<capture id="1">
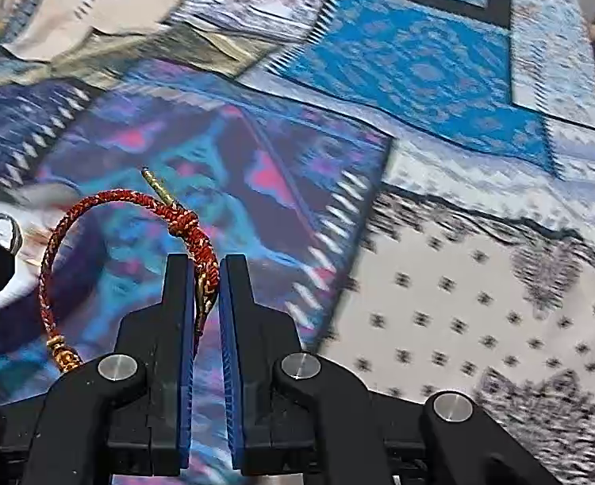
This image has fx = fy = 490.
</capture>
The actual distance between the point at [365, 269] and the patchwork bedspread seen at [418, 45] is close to 34.3 cm.
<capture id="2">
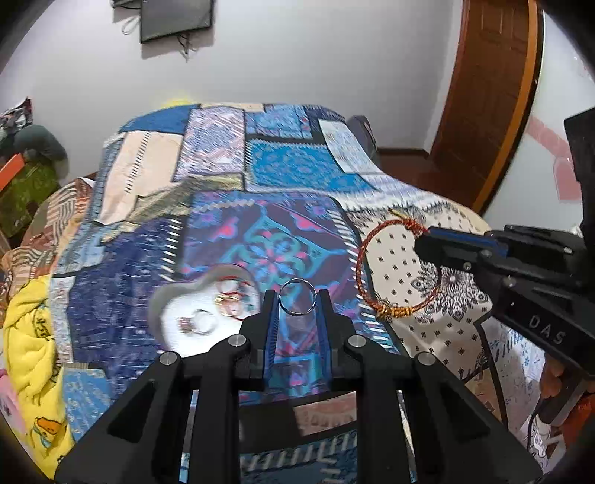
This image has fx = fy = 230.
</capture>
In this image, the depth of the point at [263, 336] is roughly 8.0 cm.
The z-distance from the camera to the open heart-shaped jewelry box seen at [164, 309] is 16.3 cm.
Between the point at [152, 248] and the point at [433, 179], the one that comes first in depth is the point at [152, 248].
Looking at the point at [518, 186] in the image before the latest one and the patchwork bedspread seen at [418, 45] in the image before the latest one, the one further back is the patchwork bedspread seen at [418, 45] in the image before the latest one.
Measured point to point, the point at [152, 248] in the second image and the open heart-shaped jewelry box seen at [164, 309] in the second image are 8.5 cm apart.
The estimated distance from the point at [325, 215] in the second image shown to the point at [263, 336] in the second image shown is 21.4 cm.
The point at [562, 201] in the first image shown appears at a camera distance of 28.5 cm.
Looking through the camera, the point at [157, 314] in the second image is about 15.5 cm away.
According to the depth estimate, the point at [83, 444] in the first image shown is 6.3 cm from the camera.
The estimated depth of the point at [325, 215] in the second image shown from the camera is 27.9 cm.
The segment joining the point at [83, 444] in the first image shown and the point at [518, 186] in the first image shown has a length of 29.4 cm.
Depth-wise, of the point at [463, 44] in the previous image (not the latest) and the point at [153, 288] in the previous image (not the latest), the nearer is the point at [153, 288] in the previous image (not the latest).
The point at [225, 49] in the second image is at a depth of 85.5 cm.
